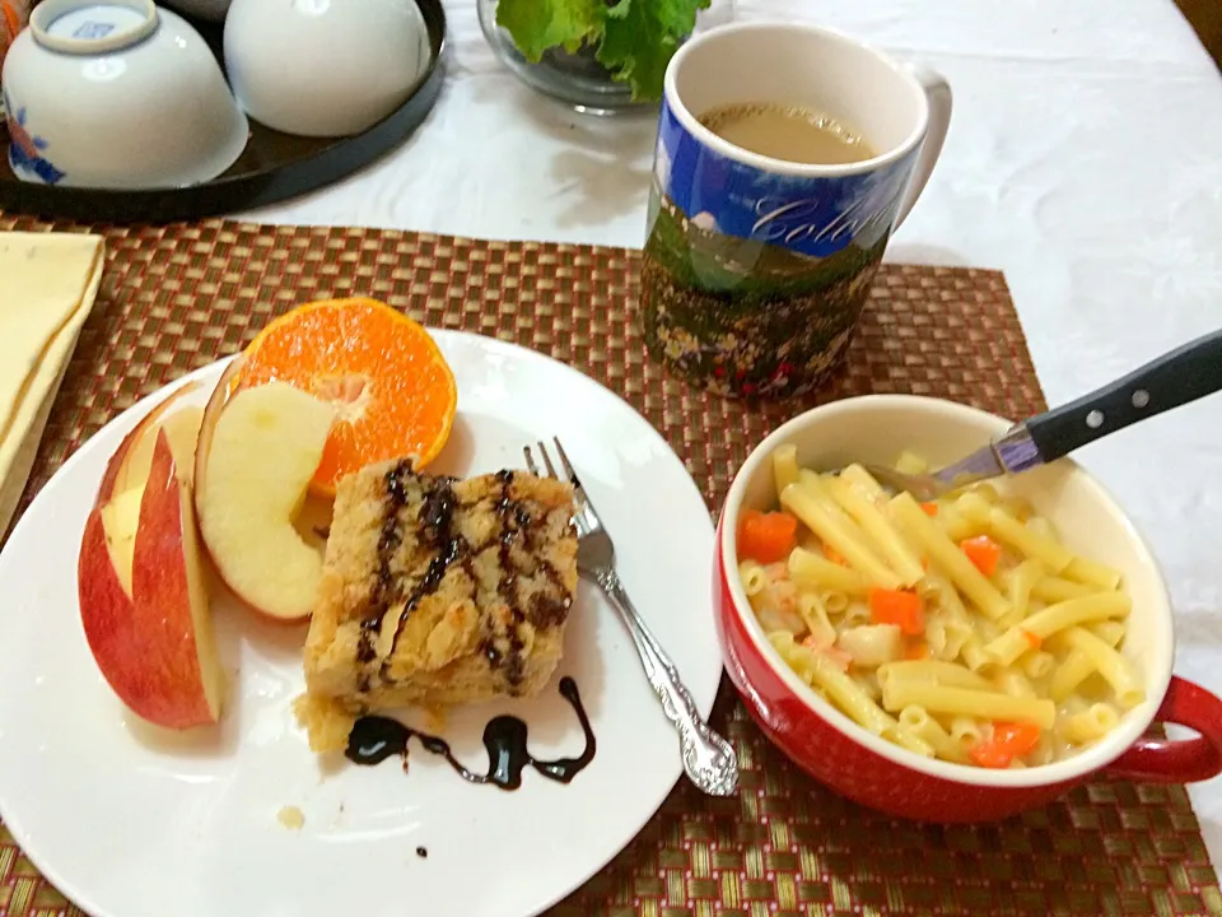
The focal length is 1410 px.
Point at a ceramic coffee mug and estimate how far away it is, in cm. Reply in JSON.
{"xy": [775, 217], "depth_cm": 41.5}
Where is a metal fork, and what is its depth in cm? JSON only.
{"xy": [654, 659], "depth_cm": 39.6}
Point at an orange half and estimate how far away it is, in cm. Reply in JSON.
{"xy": [360, 381], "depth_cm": 44.3}
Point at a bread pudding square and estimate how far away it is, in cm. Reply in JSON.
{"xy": [438, 594], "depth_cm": 38.8}
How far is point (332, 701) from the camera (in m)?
0.381
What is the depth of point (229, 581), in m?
0.396
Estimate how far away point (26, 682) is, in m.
0.381
